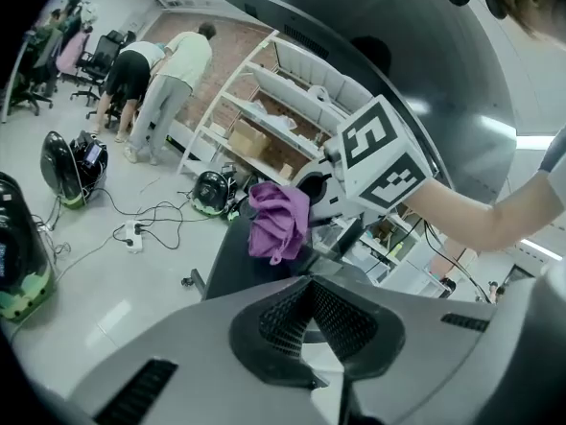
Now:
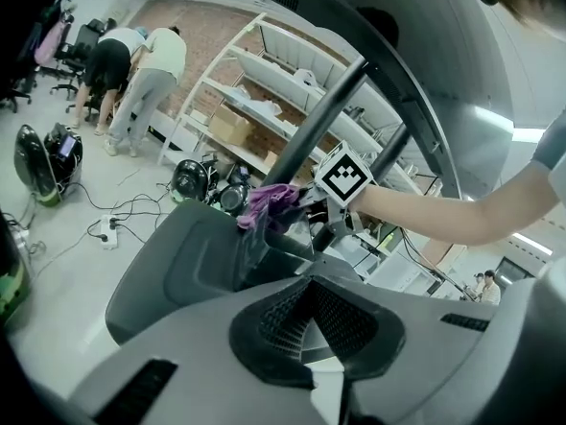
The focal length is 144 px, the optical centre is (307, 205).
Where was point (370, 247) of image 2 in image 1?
[380, 256]
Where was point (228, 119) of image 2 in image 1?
[248, 134]
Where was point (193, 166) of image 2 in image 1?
[214, 177]
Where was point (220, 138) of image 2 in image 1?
[238, 151]
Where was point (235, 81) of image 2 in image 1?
[251, 95]
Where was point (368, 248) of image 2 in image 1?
[378, 257]
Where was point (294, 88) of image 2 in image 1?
[307, 103]
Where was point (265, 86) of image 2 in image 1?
[279, 100]
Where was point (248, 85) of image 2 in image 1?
[264, 100]
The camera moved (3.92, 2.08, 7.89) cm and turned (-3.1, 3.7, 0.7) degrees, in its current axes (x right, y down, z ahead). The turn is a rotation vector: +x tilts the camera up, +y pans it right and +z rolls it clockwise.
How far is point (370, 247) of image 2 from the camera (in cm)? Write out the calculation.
In image 1: (380, 256)
Lens distortion: too large to triangulate
Estimated depth ~ 170.6 cm
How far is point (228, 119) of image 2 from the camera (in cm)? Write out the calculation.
In image 1: (248, 134)
Lens distortion: too large to triangulate
Estimated depth ~ 102.0 cm
